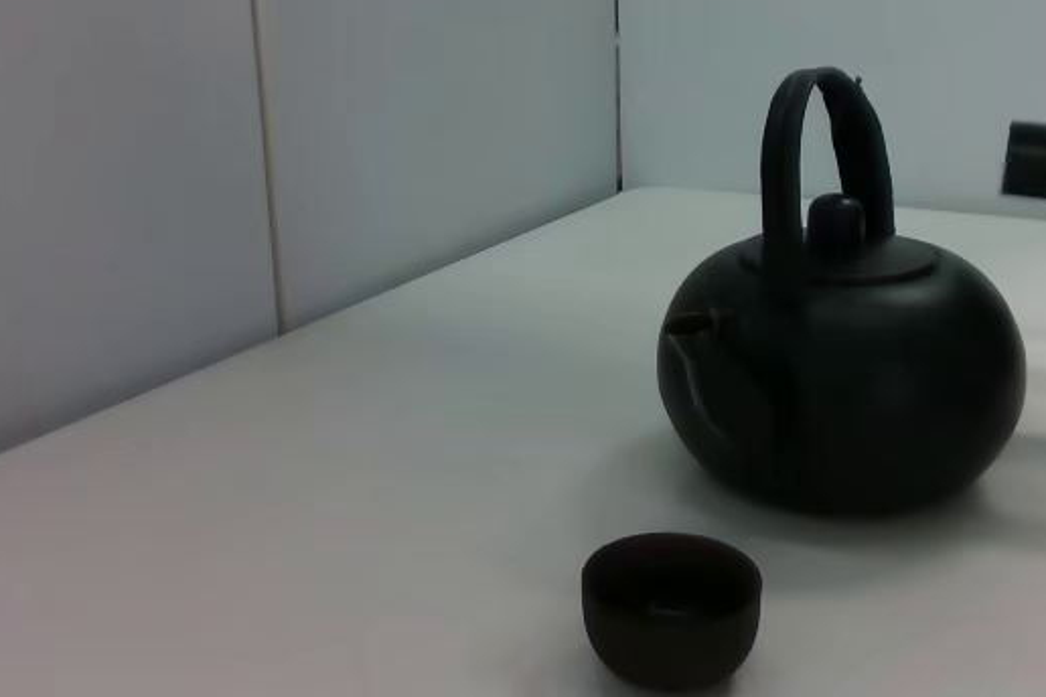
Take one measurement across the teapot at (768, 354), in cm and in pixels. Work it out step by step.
Physical size ≈ 11.4 cm
Opposite edges: (671, 420), (932, 245)
Size in pixels = √((932 − 671)² + (420 − 245)²) = 314 px
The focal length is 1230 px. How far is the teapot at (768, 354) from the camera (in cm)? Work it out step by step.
Distance from the camera = focal length × physical size ÷ size in pixels = 1230 × 11.4 ÷ 314 = 44.7 cm
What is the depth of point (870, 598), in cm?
39.2
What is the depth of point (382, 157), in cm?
73.6
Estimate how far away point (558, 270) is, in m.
0.782
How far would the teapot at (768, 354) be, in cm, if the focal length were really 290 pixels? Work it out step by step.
Distance from the camera = focal length × physical size ÷ size in pixels = 290 × 11.4 ÷ 314 = 10.5 cm
